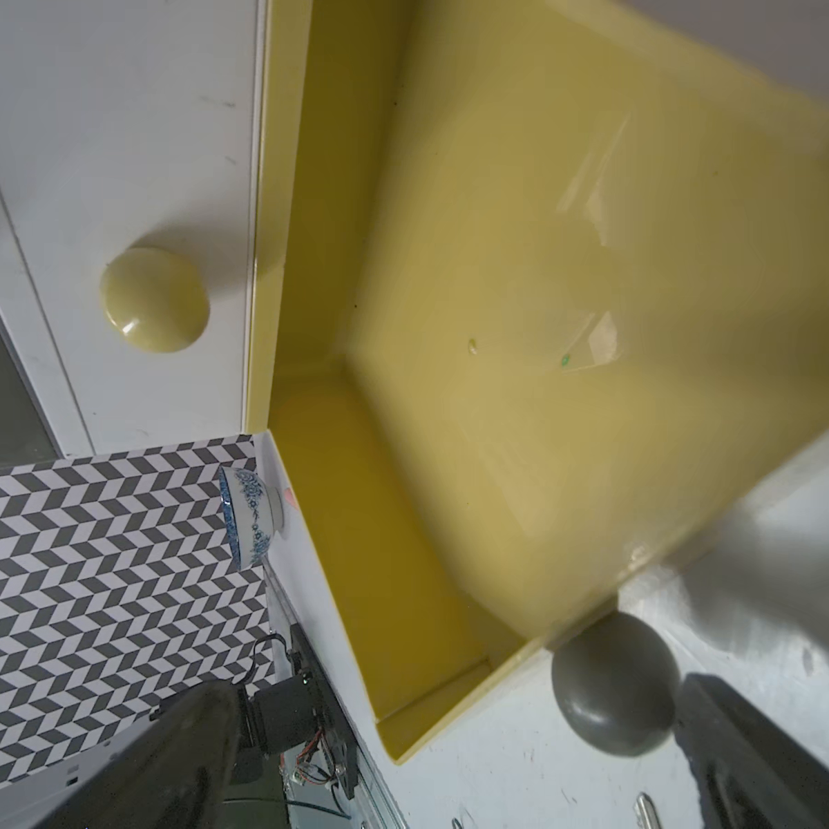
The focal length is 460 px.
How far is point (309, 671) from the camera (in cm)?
45.8
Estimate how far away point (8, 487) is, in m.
0.547
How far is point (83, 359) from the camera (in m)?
0.157
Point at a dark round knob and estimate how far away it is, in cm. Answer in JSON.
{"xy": [613, 669], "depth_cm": 9.7}
